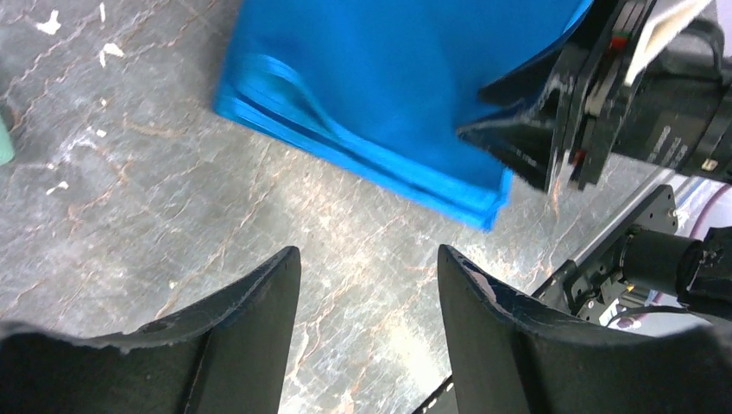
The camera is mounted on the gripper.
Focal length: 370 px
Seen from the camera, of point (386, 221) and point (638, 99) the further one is point (386, 221).
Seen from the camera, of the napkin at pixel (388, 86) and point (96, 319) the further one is the napkin at pixel (388, 86).
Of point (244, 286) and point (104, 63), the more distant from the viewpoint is point (104, 63).
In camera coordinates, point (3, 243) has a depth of 178 mm.
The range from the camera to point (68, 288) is 193 mm.
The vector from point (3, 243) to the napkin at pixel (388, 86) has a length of 229 mm.
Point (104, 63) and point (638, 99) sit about 266 mm from each other.
